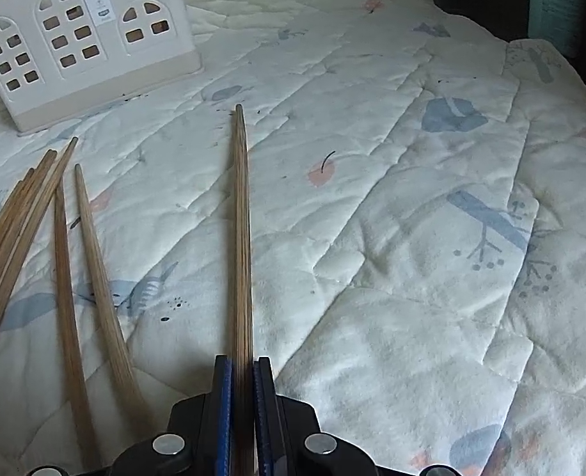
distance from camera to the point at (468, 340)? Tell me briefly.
The camera is separated from the point at (468, 340) by 4.8 in.
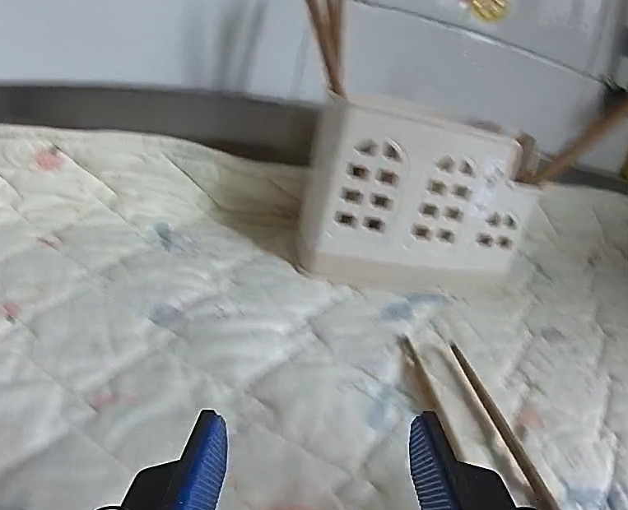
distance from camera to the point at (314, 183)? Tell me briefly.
The camera is separated from the point at (314, 183) by 15.3 in.
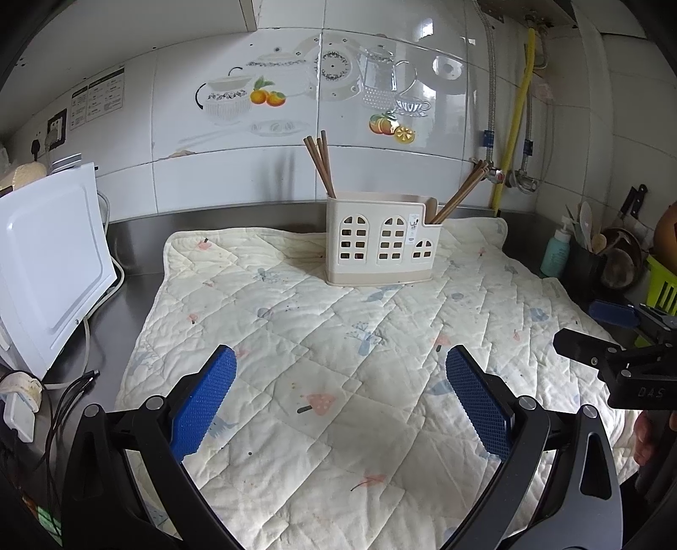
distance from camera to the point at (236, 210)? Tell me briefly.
The camera is separated from the point at (236, 210) by 17.5 in.
